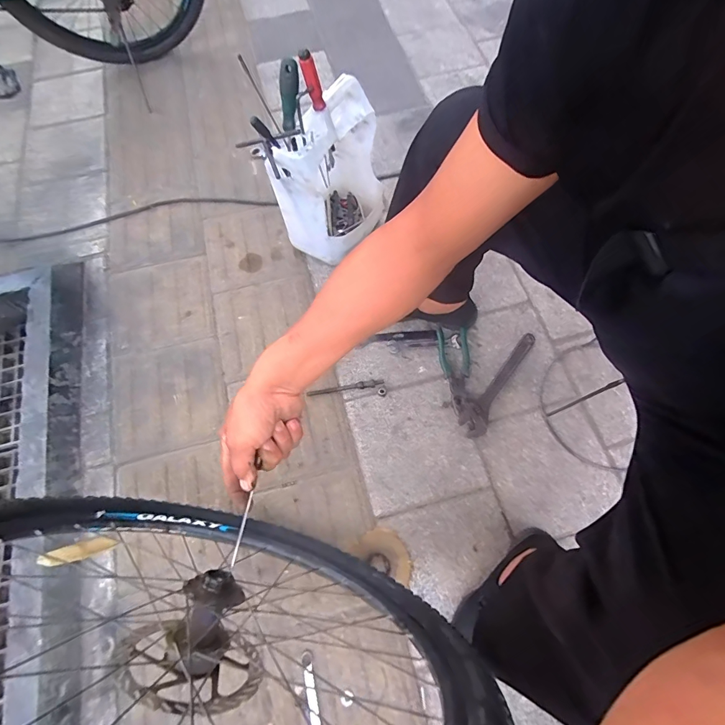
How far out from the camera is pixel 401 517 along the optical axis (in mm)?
764

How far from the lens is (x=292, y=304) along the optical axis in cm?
93.4

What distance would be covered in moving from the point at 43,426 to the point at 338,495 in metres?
0.618

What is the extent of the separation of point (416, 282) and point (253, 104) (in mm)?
1237

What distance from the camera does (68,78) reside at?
1228 millimetres

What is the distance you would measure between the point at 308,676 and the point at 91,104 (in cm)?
162.4

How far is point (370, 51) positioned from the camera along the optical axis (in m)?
1.335

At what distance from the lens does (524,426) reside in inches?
32.70

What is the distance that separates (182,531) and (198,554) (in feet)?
0.456

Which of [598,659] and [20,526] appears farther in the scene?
[20,526]

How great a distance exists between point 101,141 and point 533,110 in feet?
4.289

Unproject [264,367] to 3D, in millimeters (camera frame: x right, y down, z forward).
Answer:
(-111, 6, 440)

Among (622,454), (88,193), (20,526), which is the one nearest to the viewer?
(20,526)

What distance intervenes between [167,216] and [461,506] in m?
1.020

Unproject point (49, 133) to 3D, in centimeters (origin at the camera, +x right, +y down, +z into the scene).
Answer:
(-92.5, -67.5, 115.1)

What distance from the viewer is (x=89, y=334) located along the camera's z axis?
0.929 m

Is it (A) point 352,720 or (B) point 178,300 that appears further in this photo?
(B) point 178,300

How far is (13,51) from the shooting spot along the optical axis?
132.3cm

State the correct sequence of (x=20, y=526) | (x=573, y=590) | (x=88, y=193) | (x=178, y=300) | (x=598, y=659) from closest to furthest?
(x=598, y=659) → (x=573, y=590) → (x=20, y=526) → (x=178, y=300) → (x=88, y=193)

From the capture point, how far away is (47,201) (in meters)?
1.061

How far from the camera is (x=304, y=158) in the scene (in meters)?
0.712

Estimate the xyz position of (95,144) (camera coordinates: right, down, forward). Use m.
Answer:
(-0.772, -0.630, 1.126)
